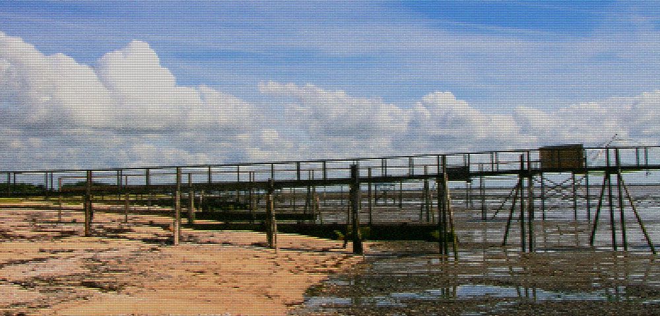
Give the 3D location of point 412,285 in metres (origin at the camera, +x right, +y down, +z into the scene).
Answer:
(2.14, 3.29, 15.19)

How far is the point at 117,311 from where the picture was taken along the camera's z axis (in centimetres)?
1177

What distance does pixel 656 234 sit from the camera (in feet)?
108

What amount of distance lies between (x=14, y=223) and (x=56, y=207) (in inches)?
136

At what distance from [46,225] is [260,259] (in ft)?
47.6

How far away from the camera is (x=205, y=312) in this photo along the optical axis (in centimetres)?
1177

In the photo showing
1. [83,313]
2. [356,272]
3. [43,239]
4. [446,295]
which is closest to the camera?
[83,313]

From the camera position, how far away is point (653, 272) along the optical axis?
17.4m

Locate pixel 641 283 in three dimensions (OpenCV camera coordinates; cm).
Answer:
(803, 325, 1514)

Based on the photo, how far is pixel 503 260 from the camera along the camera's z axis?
66.5 ft

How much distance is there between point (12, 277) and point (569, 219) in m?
42.5

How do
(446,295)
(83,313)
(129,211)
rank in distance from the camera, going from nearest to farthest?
(83,313), (446,295), (129,211)

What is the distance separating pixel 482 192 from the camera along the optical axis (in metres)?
47.8

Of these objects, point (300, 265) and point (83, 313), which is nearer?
point (83, 313)

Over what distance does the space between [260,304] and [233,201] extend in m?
24.4

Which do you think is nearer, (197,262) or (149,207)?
(197,262)

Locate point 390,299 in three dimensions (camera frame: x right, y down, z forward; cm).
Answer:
(136, 318, 1324)

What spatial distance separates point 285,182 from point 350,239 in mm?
4793

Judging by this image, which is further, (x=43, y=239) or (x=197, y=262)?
(x=43, y=239)

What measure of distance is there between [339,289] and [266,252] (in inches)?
307

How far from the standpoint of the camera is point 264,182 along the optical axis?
24.0 metres

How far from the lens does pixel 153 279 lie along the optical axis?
15.8 metres

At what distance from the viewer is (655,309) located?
1205cm
